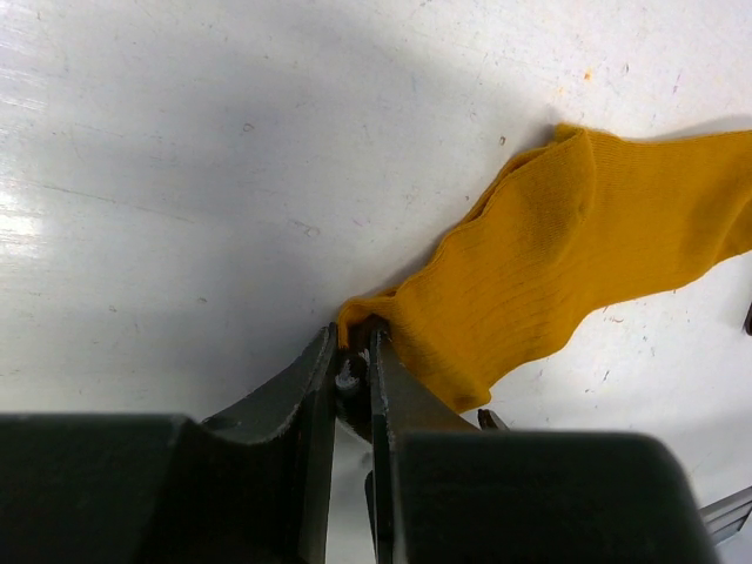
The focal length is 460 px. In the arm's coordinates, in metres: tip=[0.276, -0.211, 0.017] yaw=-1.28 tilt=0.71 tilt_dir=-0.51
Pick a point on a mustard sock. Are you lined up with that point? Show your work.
Mustard sock: at (512, 269)
Where the gripper would land, going straight down: (350, 334)
Offset right in the image ≈ 0.070 m
Offset up in the image ≈ 0.010 m
Image right, in the arm's axes = (cos(yaw), sin(yaw)) = (cos(-1.28), sin(-1.28)) = (0.287, -0.958)
Image up, in the arm's axes = (-sin(yaw), cos(yaw)) = (0.958, 0.287)
Move = offset right · image right + offset up · image up = 0.070 · (0.287, -0.958) + 0.010 · (0.958, 0.287) = (0.030, -0.064) m
New position = tip + move = (0.276, -0.211) + (0.030, -0.064) = (0.306, -0.275) m
Distance to move = √(0.030² + (-0.064)²) = 0.071 m
Lined up (within 0.02 m)? 0.071 ≥ 0.02, so no
